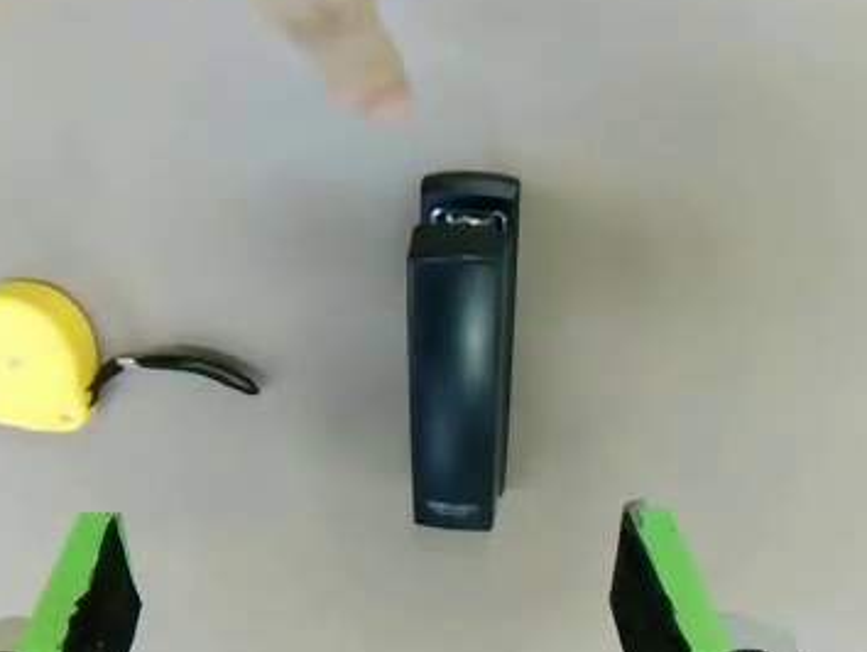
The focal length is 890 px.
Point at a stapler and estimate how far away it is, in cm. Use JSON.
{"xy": [461, 349], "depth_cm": 25.4}
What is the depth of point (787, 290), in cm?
28.0
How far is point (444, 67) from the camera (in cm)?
28.0
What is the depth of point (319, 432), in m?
0.333
